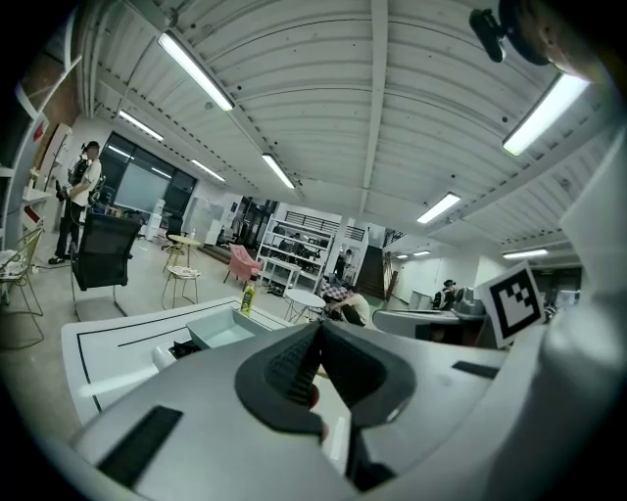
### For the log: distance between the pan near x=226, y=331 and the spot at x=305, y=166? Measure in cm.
325.2 centimetres

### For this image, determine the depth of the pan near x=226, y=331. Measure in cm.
34.1 centimetres

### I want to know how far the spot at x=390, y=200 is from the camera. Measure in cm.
302.1 centimetres

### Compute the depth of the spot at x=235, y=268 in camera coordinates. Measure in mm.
2848 millimetres

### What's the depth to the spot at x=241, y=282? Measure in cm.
323.2 centimetres

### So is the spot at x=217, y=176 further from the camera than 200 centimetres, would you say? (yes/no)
Yes

